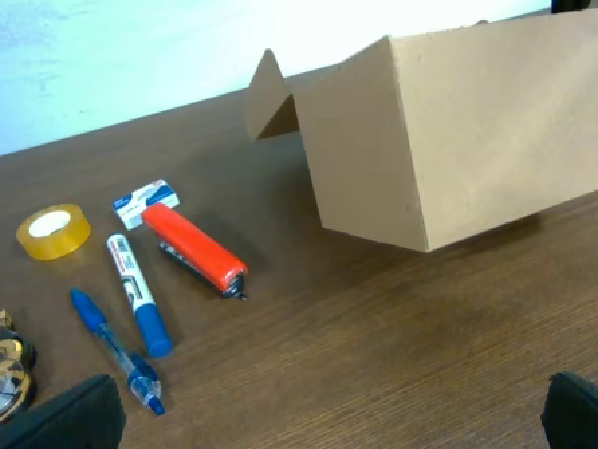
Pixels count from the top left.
If this photo were flipped left-to-right, on which side would the yellow tape roll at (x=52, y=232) appear, right or left?

right

Suppose a half-photo thumbnail must include the yellow tape roll. Which half, right or left, should it show?

left

